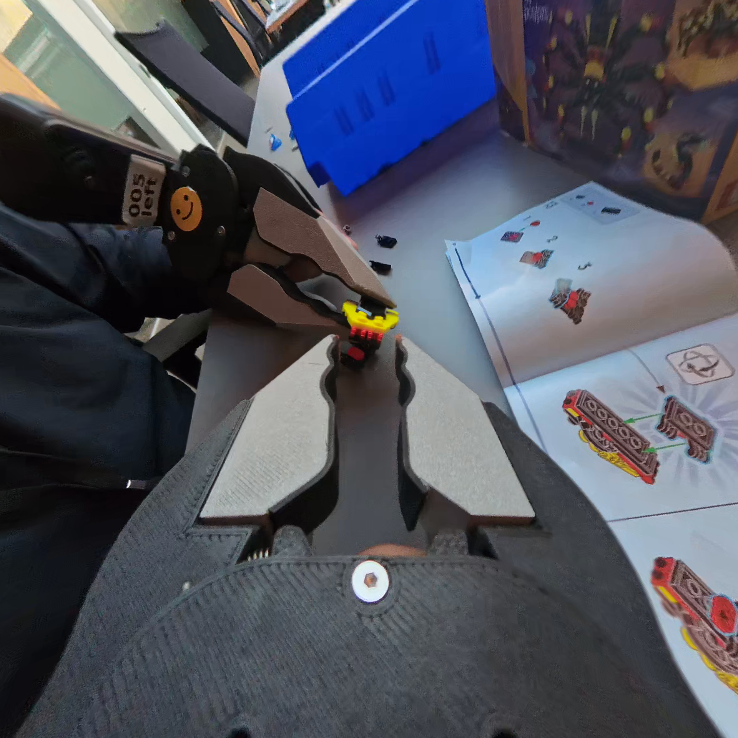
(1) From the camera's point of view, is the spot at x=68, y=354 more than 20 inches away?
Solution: No.
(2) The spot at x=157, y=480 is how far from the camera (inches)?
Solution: Approx. 11.2 inches.
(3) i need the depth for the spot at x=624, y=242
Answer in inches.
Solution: Approx. 6.1 inches.
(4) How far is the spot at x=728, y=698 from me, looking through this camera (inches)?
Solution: Approx. 3.6 inches.
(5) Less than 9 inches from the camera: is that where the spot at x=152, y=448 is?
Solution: No.
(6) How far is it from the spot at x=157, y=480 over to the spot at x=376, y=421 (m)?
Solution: Approx. 0.228 meters.
